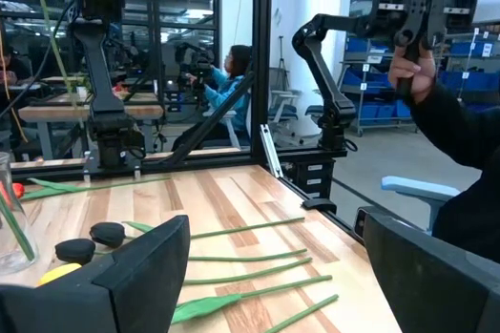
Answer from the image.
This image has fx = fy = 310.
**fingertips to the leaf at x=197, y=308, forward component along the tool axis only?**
approx. 6.9 in

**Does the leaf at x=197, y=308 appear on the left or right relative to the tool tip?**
left

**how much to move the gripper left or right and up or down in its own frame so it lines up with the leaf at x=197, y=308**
2.8 in to the left; 7.9 in down

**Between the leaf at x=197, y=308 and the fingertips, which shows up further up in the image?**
the fingertips

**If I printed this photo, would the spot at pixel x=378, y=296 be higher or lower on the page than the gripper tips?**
lower

